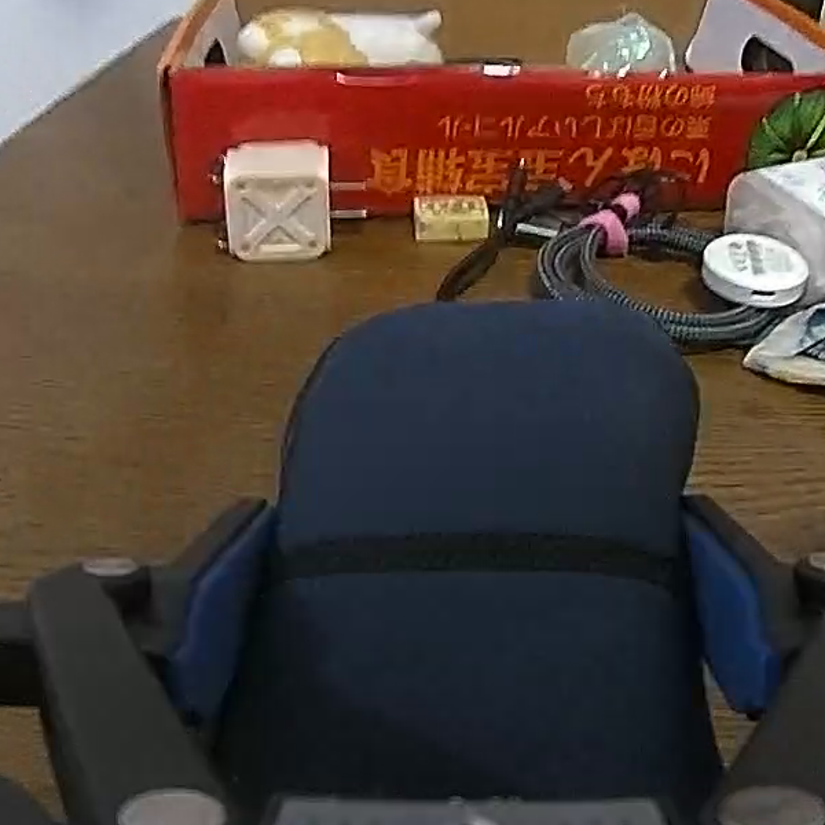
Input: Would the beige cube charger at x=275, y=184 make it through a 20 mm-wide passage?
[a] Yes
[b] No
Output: b
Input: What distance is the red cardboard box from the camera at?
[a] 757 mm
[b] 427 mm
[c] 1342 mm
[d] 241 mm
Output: b
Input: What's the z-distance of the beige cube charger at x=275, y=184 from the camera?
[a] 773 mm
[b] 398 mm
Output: b
